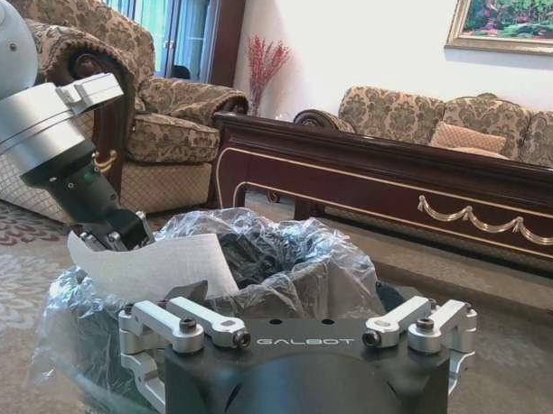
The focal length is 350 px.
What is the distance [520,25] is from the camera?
8.227 ft

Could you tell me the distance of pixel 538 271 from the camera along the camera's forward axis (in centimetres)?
185.2

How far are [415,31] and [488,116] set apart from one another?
36.47 inches

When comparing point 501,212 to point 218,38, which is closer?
point 501,212

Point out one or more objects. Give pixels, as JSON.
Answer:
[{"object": "liner", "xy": [89, 324]}]

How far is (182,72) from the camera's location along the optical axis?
3.27 metres

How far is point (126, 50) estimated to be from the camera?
6.160 feet

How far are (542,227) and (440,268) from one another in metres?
0.90

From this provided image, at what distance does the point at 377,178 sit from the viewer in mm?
941

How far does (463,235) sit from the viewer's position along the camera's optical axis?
0.89m

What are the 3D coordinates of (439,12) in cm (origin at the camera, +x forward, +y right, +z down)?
(269.3, 125.1, -149.9)

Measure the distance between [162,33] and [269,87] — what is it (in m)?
1.12

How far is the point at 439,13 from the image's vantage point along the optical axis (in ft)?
8.84

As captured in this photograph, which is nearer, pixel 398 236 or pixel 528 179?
pixel 528 179

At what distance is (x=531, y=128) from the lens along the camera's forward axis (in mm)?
2327

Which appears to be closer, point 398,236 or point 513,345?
point 513,345

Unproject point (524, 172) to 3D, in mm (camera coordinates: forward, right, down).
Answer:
(796, 562, -78)

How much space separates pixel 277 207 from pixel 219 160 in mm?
1244
